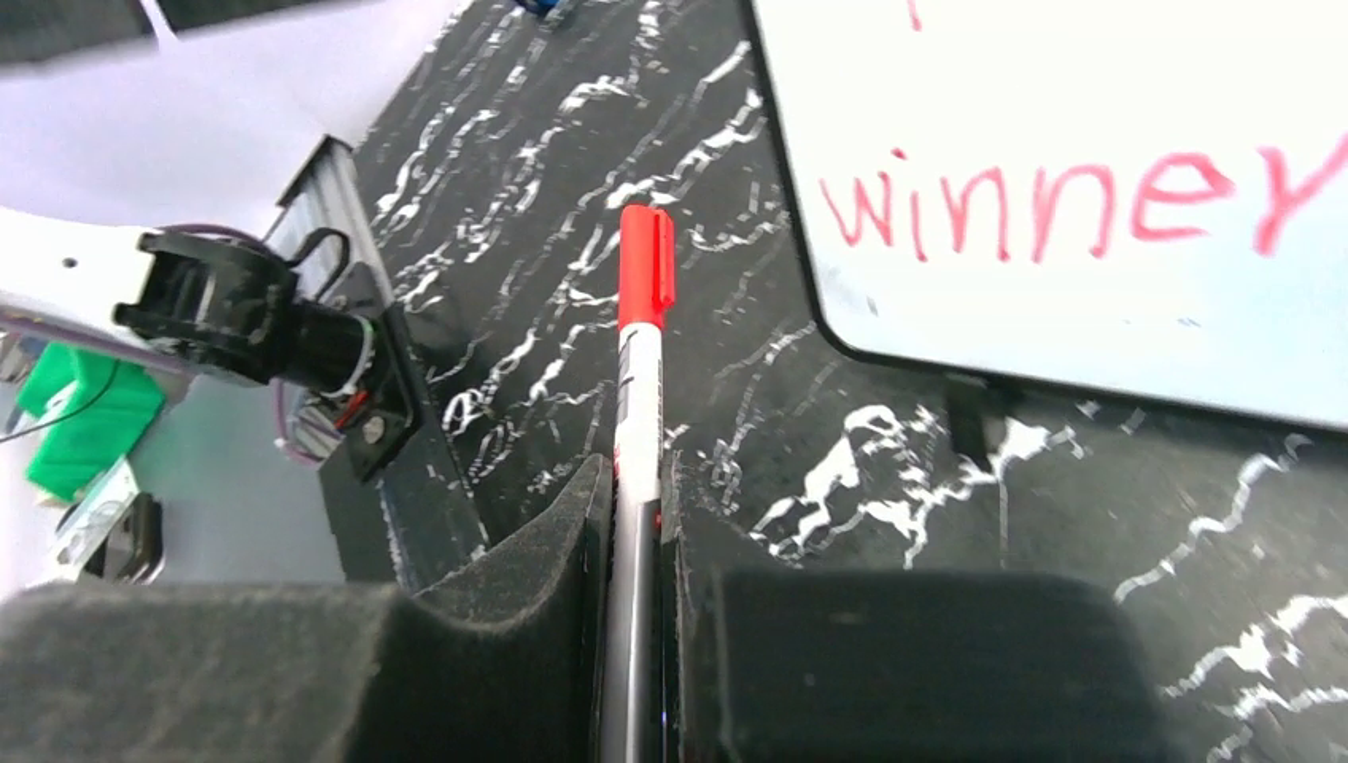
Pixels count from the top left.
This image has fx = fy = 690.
- the red cap at x=647, y=226 span across: 14 mm
- depth of the whiteboard at x=1069, y=158: 175 mm
- range the red cap at x=647, y=226 to the whiteboard at x=1069, y=158: 109 mm
- range to the red cap at x=647, y=226: 176 mm
